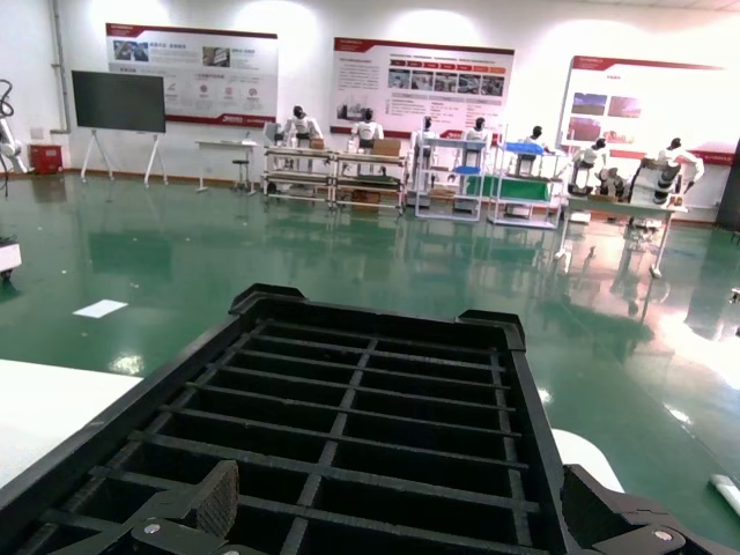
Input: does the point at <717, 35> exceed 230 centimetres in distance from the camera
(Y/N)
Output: Y.
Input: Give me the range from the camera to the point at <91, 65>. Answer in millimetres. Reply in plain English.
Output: The depth of the point at <91, 65> is 6276 millimetres.
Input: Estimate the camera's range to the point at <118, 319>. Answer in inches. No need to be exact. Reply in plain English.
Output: The z-distance from the camera to the point at <118, 319> is 99 inches.
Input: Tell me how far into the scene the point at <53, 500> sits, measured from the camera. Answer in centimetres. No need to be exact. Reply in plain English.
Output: From the viewpoint of this photo, the point at <53, 500> is 28 centimetres away.
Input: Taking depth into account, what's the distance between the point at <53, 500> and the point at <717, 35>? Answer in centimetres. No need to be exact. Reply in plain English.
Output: A string stretched from the point at <53, 500> to the point at <717, 35> would measure 731 centimetres.
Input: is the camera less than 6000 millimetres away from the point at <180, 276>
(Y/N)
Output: Y.
